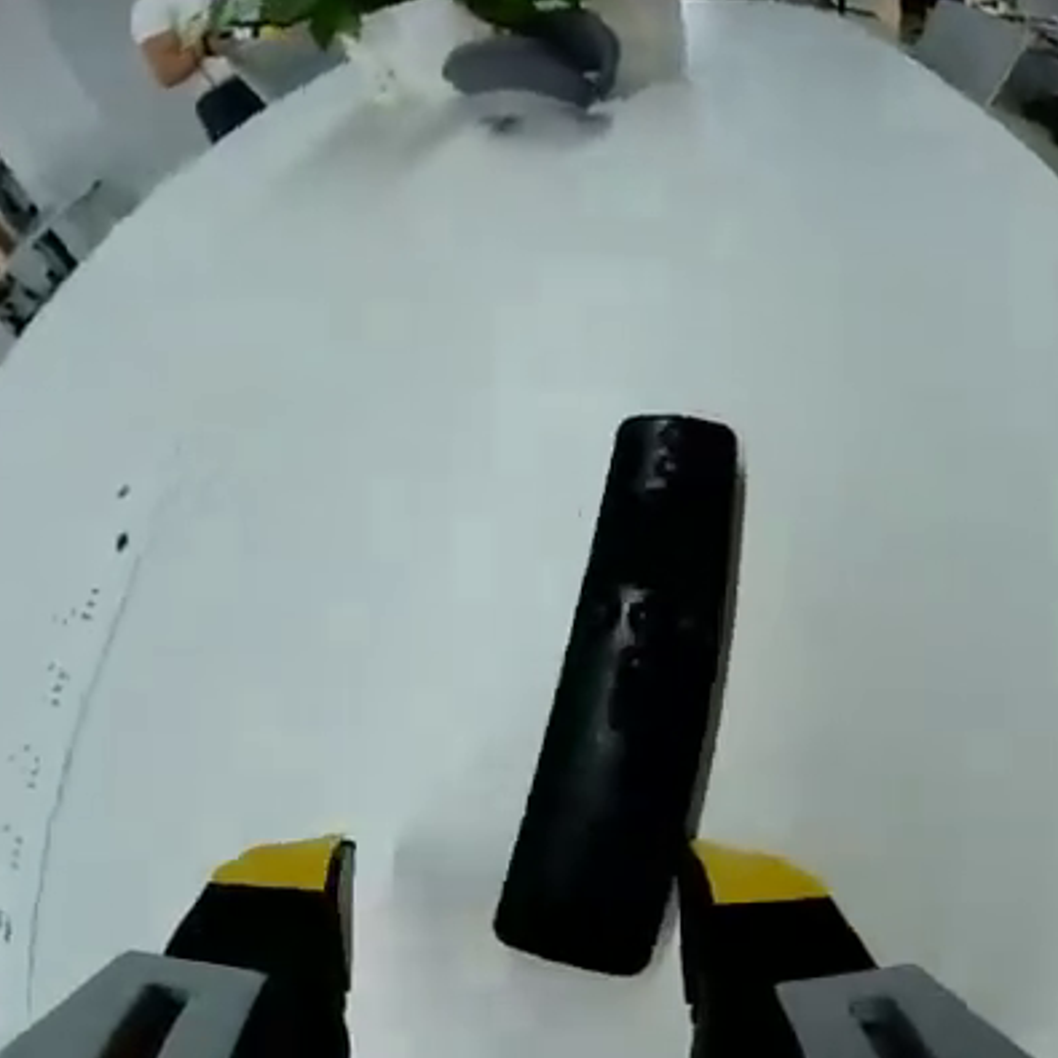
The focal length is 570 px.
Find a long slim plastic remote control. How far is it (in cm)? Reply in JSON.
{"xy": [630, 676], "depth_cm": 13.7}
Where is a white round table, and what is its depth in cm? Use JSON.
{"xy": [925, 413], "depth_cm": 16.4}
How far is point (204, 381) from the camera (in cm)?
26.8
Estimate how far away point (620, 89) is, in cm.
37.1
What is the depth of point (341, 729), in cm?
15.9
